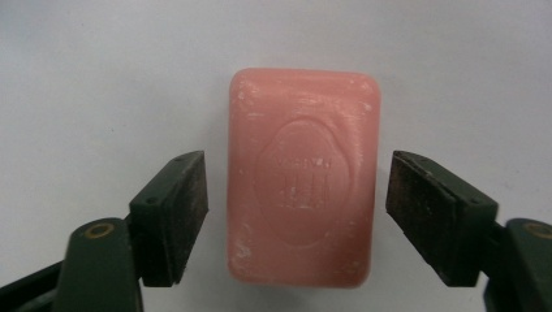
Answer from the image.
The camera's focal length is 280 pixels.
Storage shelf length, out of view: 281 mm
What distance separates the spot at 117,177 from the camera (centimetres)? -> 12.5 cm
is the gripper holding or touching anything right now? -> No, nothing; the jaws are open
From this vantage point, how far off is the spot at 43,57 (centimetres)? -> 12.4 cm
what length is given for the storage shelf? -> 281 mm
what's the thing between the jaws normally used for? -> Washing hands or body
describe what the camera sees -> A pink bar of soap with a stamped oval emblem lies on a plain light grey surface between two open black gripper jaws.
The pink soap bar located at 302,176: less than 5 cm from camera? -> no
